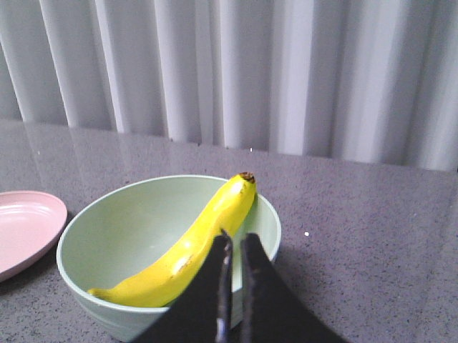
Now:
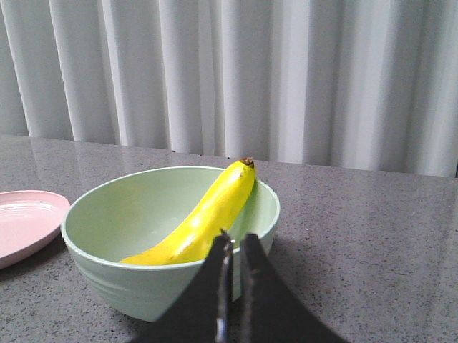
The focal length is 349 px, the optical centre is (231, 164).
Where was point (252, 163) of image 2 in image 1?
[252, 178]
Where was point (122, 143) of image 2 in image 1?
[118, 130]
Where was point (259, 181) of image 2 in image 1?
[259, 196]
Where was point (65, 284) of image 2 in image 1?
[64, 299]
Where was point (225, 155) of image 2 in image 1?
[224, 145]
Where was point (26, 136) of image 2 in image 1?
[20, 121]
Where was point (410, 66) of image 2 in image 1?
[417, 57]
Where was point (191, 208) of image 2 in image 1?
[190, 218]
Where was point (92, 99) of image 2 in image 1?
[86, 84]
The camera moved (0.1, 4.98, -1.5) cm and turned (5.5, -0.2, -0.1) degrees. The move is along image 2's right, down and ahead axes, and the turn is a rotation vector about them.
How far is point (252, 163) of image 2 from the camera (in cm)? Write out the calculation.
Same point in image 1: (252, 178)
Lens distortion: small
With the camera's turn undone = (252, 178) rotated by (-5.5, 0.2, 0.1) degrees = (253, 212)
Parallax in y = 212 - 163 = 49 px
Pixels from centre = 212 - 164 = 48 px
Depth = (focal length · move down - pixels from centre · move ahead) / parallax = (349 · 4.98 - 48 · (-1.5)) / 49 = (1738.02 - (-72)) / 49 = 1810.02 / 49 = 36.9 cm
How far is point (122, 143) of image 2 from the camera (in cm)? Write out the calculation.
Same point in image 1: (118, 130)
Lens distortion: small
With the camera's turn undone = (118, 130) rotated by (-5.5, 0.2, 0.1) degrees = (120, 163)
Parallax in y = 163 - 143 = 20 px
Pixels from centre = 163 - 164 = -1 px
Depth = (focal length · move down - pixels from centre · move ahead) / parallax = (349 · 4.98 - (-1) · (-1.5)) / 20 = (1738.02 - 1.5) / 20 = 1736.52 / 20 = 86.8 cm
